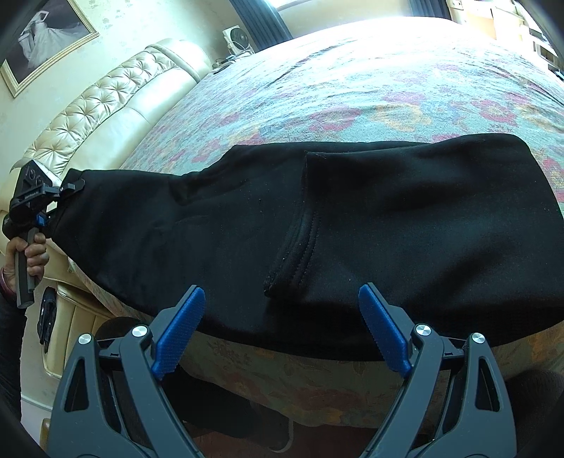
Input: What distance is the surface at (359, 302) from the camera at?
Output: roughly 4.2 inches
Input: Which is closer to the camera if you compare the surface at (292, 270) and the surface at (247, 394)?
Output: the surface at (292, 270)
Input: How far away from the viewer does the surface at (351, 338) sit?
Output: roughly 4.5 inches
